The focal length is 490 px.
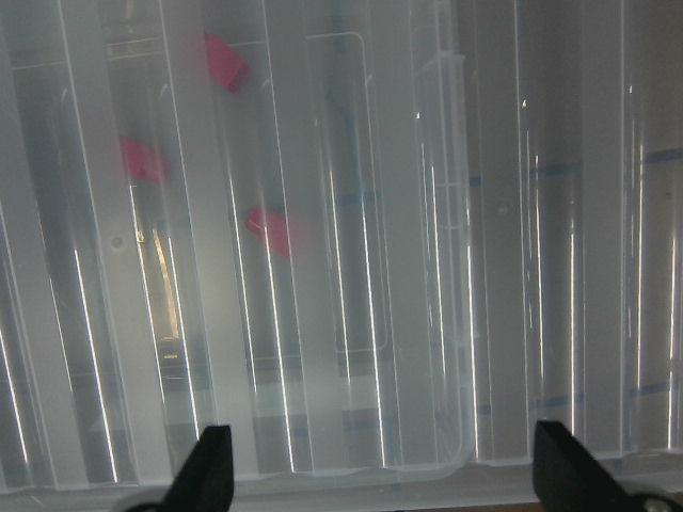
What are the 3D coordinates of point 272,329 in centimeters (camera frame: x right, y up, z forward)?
(-4.8, -4.9, 31.7)

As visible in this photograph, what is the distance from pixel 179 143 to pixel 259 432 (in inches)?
7.61

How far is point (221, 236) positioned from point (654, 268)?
27.0cm

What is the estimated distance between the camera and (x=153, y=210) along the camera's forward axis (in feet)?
1.004

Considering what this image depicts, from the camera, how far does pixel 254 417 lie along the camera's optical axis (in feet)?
1.071

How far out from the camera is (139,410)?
0.327 m

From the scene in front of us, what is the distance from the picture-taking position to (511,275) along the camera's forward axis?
1.010 feet

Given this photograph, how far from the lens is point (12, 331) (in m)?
0.319

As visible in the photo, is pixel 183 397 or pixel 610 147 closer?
pixel 610 147

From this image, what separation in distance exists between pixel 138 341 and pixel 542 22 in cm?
31.5

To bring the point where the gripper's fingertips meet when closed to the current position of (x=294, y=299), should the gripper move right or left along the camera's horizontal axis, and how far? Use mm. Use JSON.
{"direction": "left", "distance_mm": 45}

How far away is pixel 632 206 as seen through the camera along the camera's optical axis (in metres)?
0.300

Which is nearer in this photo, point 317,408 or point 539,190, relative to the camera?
point 539,190

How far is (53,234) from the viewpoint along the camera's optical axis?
0.309m

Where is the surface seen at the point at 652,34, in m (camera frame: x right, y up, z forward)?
(0.176, 0.126, 0.284)

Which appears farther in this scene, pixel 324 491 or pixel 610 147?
pixel 324 491

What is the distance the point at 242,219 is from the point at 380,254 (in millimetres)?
88

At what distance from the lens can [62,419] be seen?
328 mm

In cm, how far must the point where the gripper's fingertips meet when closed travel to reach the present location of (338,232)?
16.5

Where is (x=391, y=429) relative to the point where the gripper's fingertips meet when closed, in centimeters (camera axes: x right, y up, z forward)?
(1.8, -5.7, 16.6)

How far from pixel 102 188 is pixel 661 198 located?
1.121 ft

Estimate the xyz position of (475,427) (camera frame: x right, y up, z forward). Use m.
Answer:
(0.084, -0.115, 0.324)

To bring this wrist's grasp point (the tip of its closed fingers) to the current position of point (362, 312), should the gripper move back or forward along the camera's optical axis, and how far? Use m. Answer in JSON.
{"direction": "forward", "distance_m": 0.155}

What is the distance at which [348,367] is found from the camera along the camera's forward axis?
0.320 meters
